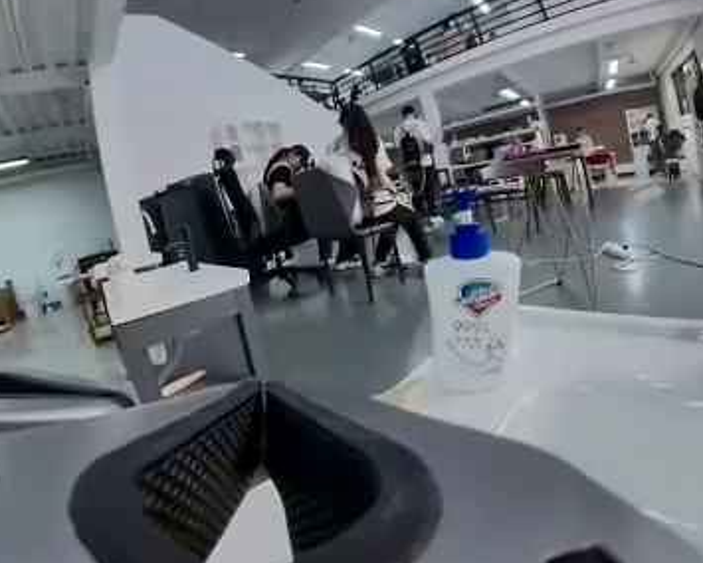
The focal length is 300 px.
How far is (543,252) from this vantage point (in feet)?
6.715

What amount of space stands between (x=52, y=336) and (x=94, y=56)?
10.641 feet

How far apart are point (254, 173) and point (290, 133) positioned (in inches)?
37.99

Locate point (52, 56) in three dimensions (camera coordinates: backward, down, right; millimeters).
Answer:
(-1364, -2044, -2631)

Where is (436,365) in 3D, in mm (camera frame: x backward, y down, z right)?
(-276, 75, 77)

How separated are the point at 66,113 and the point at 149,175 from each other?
188.5cm

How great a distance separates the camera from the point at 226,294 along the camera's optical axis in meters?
0.788

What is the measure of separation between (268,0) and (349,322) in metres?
7.765

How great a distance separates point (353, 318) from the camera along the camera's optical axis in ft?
5.319

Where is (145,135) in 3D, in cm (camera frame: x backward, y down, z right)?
(-247.4, -156.7, -217.9)

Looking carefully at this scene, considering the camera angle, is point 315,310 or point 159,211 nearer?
point 315,310

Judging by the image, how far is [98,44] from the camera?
53.08 inches

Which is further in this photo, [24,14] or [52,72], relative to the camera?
[52,72]

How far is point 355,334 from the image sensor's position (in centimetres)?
145.7

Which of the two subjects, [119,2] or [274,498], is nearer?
[274,498]

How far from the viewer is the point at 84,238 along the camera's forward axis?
12.505 feet

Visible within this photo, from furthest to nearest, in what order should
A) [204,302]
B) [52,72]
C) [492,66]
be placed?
[492,66], [52,72], [204,302]

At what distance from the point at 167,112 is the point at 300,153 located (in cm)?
212.1

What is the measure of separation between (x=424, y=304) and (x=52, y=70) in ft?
12.560

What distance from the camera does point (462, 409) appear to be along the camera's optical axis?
0.249 m

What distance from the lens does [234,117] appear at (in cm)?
335.4

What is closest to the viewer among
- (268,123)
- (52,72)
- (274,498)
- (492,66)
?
(274,498)

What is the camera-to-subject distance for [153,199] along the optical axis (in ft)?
7.393
